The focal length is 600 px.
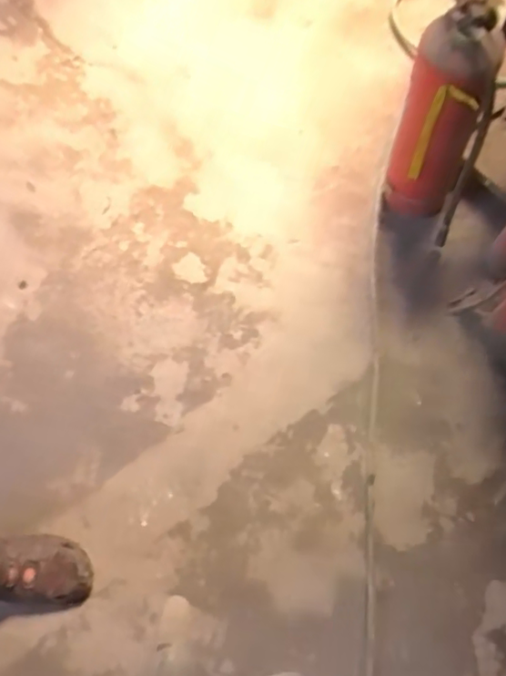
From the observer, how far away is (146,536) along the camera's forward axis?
1.056 metres

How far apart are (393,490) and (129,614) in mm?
507

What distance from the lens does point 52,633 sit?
103.0cm

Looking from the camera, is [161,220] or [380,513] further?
[161,220]

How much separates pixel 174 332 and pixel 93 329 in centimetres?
16.1

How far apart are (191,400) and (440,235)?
0.598 meters

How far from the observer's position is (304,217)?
1.268 m

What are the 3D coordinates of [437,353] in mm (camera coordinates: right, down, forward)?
(355, 31, 1139)

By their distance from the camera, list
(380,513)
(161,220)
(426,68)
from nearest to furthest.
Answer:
(426,68) < (380,513) < (161,220)

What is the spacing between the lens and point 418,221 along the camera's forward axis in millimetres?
1211

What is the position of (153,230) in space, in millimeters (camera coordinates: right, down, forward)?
(-217, -235, 1310)

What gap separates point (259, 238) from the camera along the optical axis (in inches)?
48.42

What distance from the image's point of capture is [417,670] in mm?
991

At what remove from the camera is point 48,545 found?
104.7cm

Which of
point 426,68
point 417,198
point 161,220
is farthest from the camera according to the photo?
point 161,220

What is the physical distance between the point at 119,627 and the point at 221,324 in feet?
1.882

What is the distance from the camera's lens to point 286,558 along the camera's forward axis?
3.394 ft

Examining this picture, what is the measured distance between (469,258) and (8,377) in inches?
37.04

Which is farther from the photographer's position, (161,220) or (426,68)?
(161,220)

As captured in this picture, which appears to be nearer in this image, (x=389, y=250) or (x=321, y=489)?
(x=321, y=489)

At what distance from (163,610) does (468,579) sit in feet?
1.748

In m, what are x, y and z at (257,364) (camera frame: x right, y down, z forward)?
(0.008, 0.053, 1.173)

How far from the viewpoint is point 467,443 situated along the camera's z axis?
109.6cm
